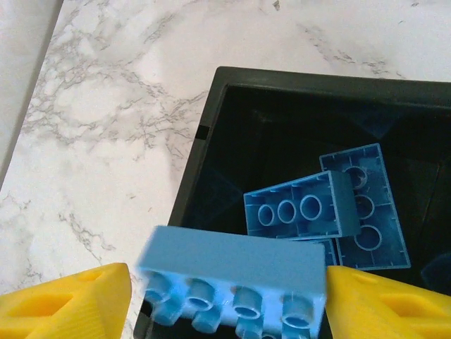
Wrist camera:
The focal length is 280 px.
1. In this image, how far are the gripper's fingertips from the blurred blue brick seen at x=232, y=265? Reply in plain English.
The straight-line distance between the gripper tips and the blurred blue brick seen at x=232, y=265 is 1.6 cm.
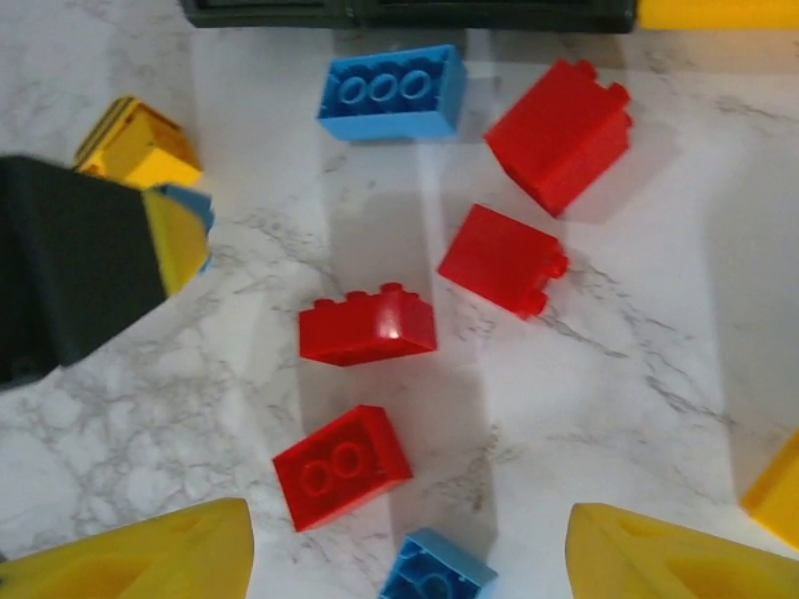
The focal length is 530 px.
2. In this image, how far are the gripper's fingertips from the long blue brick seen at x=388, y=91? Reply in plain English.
The straight-line distance between the gripper tips and the long blue brick seen at x=388, y=91 is 20.2 cm.
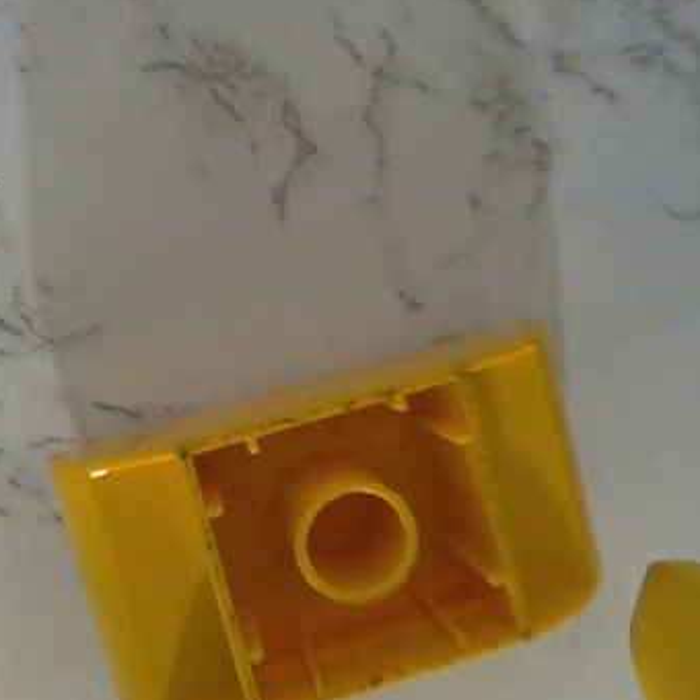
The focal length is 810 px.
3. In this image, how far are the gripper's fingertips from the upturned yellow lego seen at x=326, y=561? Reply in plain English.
The straight-line distance between the gripper tips and the upturned yellow lego seen at x=326, y=561 is 0.9 cm.
